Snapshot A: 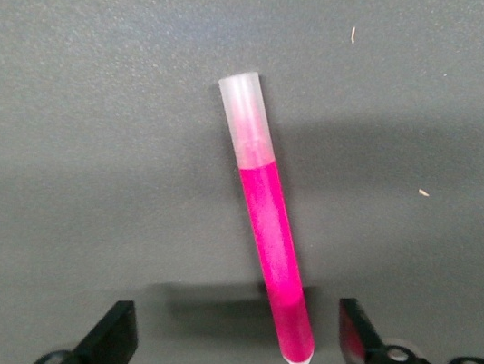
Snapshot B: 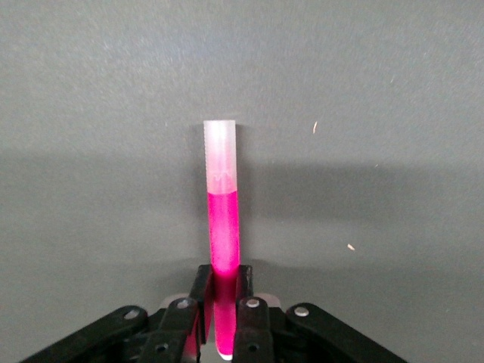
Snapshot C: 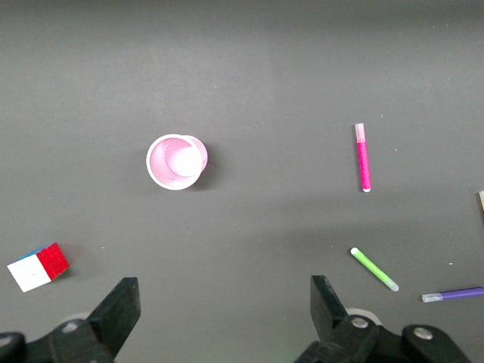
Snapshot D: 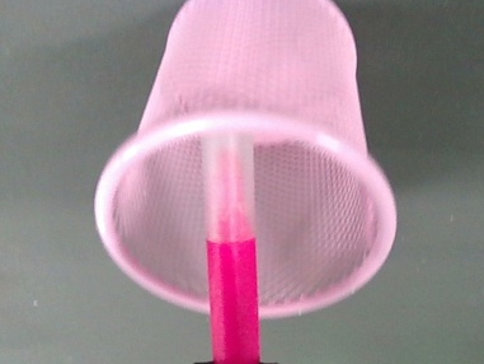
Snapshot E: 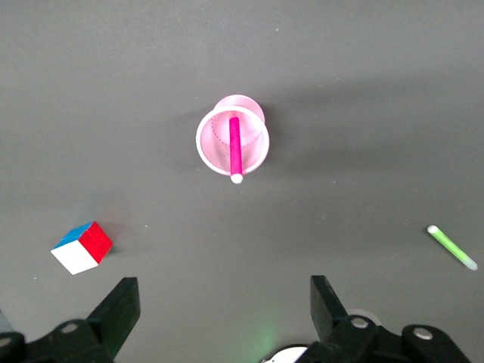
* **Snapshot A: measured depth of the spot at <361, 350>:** 11 centimetres
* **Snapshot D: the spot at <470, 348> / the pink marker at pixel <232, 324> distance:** 31 centimetres
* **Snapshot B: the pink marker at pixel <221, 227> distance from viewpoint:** 14 centimetres
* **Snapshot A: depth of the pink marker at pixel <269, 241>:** 14 centimetres
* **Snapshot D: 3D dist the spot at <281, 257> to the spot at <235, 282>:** 4 centimetres
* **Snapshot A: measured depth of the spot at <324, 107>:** 15 centimetres
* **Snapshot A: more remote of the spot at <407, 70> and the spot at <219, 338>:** the spot at <219, 338>
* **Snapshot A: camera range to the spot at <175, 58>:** 14 centimetres
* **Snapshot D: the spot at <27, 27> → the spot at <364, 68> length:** 14 centimetres
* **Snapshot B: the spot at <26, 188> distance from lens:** 17 centimetres
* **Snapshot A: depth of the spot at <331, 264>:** 16 centimetres
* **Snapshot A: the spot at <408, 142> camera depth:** 15 centimetres
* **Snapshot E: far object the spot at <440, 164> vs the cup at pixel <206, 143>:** the spot at <440, 164>
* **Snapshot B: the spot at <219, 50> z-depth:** 15 centimetres
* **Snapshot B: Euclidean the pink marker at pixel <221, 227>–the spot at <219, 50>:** 9 centimetres
